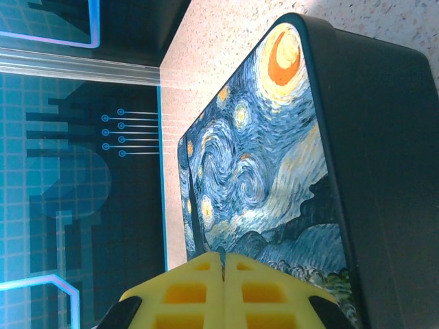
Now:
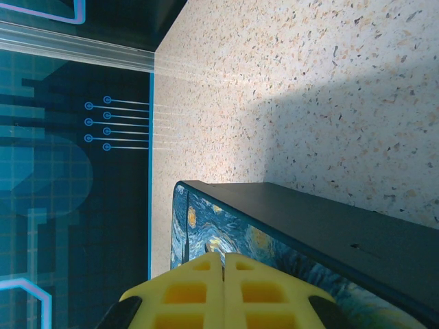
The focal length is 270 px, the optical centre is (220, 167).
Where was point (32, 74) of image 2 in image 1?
[56, 94]
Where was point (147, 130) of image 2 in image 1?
[157, 137]
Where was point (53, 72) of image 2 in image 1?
[73, 91]
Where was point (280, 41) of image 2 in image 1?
[250, 31]
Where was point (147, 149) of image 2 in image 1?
[158, 154]
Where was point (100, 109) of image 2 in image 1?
[115, 120]
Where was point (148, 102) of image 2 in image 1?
[156, 112]
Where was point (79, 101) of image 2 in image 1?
[97, 115]
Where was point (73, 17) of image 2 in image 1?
[90, 42]
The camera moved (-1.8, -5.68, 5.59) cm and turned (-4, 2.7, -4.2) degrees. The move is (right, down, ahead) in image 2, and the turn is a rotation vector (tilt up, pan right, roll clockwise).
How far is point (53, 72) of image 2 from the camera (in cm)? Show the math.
Same point in image 1: (73, 91)
Lens distortion: small
Without the rotation = (73, 91) rotated by (4, -2.7, 4.2) degrees = (59, 56)
Parallax in y = 56 − 72 = -16 px
Pixels from centre = 56 − 167 = -111 px
Depth = (focal length × move down − pixels from centre × move ahead) ÷ parallax = (270 × (-5.68) − (-111) × 5.59) ÷ (-16) = (-1533.6 − (-620.49)) ÷ (-16) = -913.11 ÷ (-16) = 57.1 cm
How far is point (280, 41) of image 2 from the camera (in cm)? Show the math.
Same point in image 1: (250, 31)
Lens distortion: small
Without the rotation = (250, 31) rotated by (4, -2.7, 4.2) degrees = (249, 9)
Parallax in y = 9 − 41 = -32 px
Pixels from centre = 9 − 167 = -158 px
Depth = (focal length × move down − pixels from centre × move ahead) ÷ parallax = (270 × (-5.68) − (-158) × 5.59) ÷ (-32) = (-1533.6 − (-883.22)) ÷ (-32) = -650.38 ÷ (-32) = 20.3 cm
